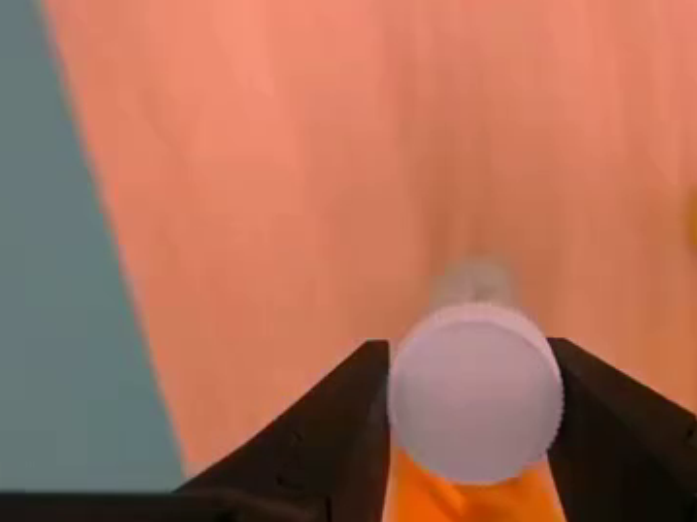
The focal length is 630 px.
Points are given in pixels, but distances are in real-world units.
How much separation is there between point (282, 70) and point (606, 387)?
0.106 meters

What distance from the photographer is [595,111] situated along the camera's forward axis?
0.148m

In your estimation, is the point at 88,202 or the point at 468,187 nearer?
the point at 468,187

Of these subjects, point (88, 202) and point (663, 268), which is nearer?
point (663, 268)

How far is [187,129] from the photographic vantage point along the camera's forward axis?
15.5 centimetres

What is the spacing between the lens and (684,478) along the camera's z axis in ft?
0.191

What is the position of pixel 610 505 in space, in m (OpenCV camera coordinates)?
(0.032, 0.030, 0.073)

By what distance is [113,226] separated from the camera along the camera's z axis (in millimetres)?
161

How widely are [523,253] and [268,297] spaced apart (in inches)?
2.57

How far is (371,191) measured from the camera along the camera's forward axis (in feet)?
0.510

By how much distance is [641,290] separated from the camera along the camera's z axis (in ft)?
0.511

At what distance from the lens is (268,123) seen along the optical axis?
0.154 m

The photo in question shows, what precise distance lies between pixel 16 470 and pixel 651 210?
0.329 metres

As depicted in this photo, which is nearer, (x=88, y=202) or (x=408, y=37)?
(x=408, y=37)

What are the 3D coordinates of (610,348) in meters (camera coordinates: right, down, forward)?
(0.069, 0.023, 0.159)

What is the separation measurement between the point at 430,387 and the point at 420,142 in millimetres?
82

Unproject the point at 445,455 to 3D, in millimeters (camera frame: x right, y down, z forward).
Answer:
(14, 27, 87)

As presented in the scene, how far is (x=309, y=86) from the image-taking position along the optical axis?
152 mm

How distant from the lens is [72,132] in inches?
6.51

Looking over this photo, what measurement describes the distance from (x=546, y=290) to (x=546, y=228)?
0.63 inches
